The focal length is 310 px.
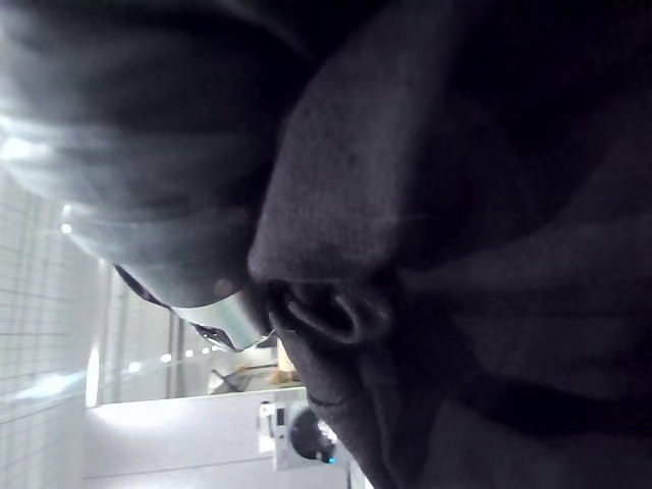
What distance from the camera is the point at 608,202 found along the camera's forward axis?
69mm

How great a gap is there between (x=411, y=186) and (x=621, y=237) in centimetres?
4.8

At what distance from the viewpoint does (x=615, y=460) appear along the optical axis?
0.235ft

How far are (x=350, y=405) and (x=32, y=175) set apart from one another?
0.302ft

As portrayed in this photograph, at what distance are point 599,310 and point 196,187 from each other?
0.097 m

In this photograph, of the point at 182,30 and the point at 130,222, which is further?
the point at 130,222

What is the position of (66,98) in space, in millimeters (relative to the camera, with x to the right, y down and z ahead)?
(-42, -27, 51)

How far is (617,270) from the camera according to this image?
6.8 centimetres

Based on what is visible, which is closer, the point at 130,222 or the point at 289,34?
the point at 289,34

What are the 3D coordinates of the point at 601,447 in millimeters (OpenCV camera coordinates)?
(69, 47, 73)

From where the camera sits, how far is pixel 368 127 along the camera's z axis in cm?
6.4

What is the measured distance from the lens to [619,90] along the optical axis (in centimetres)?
6.3

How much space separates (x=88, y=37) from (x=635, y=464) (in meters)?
0.143

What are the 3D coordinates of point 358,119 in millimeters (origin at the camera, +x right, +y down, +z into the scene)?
(8, -27, 61)

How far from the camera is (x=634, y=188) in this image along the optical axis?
6.5 cm

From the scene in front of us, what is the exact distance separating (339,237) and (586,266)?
0.058 metres

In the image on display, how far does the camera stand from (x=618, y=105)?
0.064m

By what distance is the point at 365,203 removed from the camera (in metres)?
0.070

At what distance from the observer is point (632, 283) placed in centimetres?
6.7
